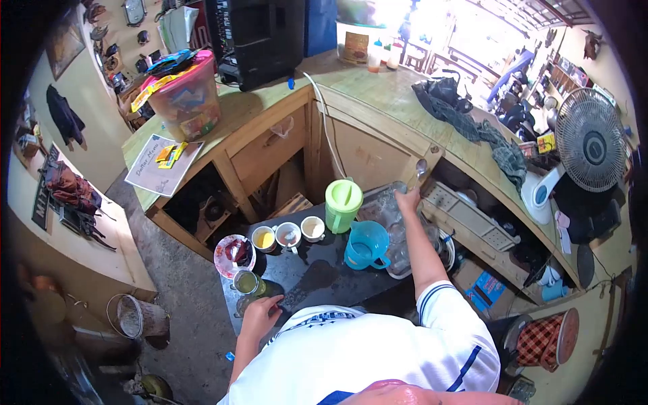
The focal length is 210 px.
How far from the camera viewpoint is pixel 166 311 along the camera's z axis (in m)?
1.127

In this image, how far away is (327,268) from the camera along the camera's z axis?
70.1 cm

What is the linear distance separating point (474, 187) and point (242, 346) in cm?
111.0

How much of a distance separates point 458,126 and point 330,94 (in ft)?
1.745

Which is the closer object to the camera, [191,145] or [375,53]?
[191,145]

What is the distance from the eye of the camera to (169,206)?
2.364ft

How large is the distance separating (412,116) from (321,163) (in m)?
0.607

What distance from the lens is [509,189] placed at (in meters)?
0.547

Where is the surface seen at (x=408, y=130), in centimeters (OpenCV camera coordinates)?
(28.0, -23.2, 66.3)

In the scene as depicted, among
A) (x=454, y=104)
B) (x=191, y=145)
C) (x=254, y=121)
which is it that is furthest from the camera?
(x=454, y=104)

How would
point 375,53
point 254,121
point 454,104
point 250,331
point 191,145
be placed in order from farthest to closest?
point 375,53 → point 454,104 → point 254,121 → point 191,145 → point 250,331

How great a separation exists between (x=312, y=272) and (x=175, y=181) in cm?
53.3

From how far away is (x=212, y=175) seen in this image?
81.8 cm

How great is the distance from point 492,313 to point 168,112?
6.716 ft

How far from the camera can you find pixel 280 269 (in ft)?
2.244

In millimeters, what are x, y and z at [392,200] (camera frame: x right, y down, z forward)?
(243, 10, 770)

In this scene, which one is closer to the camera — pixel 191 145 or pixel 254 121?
pixel 191 145

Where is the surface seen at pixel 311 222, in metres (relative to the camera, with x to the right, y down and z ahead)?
(-0.061, 0.089, 0.737)

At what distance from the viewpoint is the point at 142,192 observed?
46.3cm

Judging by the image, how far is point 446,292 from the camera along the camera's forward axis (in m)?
0.317

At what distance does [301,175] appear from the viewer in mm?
1306

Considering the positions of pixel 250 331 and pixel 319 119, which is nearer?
pixel 250 331

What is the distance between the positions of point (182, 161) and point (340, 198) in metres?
0.509
